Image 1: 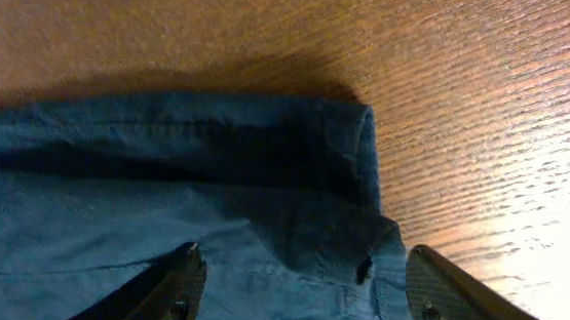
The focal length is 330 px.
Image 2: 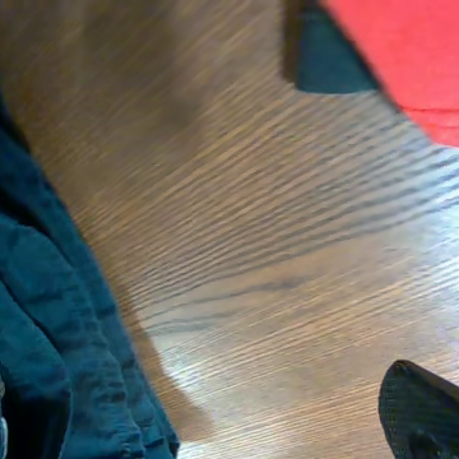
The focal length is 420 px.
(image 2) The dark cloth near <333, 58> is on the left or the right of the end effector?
right
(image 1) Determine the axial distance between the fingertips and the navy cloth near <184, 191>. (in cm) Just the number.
3.0
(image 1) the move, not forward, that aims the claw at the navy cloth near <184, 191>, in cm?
left: 4.3, up: 0.3
